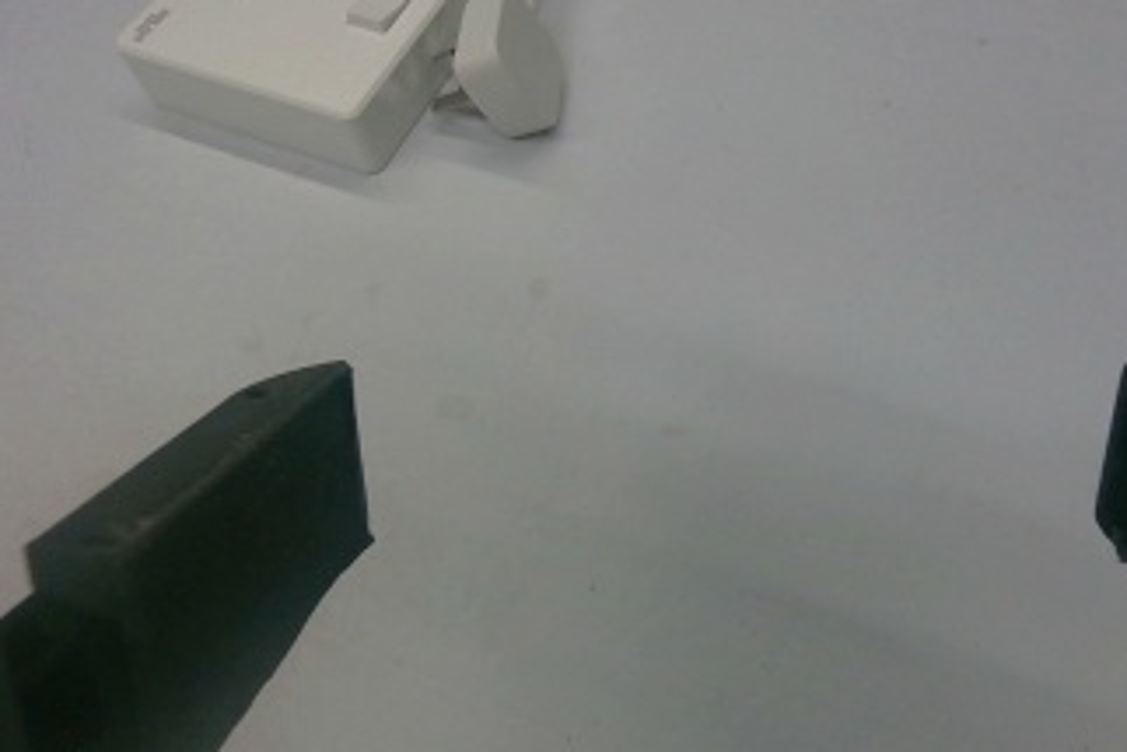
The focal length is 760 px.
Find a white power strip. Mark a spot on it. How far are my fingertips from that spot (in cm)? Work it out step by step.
Where the fingertips would meet: pixel (716, 382), depth ≈ 11.2 cm
White power strip: pixel (309, 26), depth ≈ 23.6 cm
Ahead = object depth − fingertip depth = 23.6 − 11.2 = 12.4 cm
Right of the fingertips ≈ -11.7 cm
Down from the fingertips ≈ -10.4 cm
Distance = √(ahead² + right² + down²) = √(12.4² + (-11.7)² + (-10.4)²) = 20.0 cm
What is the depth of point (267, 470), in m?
0.072
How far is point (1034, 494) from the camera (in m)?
0.195
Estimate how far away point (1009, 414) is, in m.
0.205
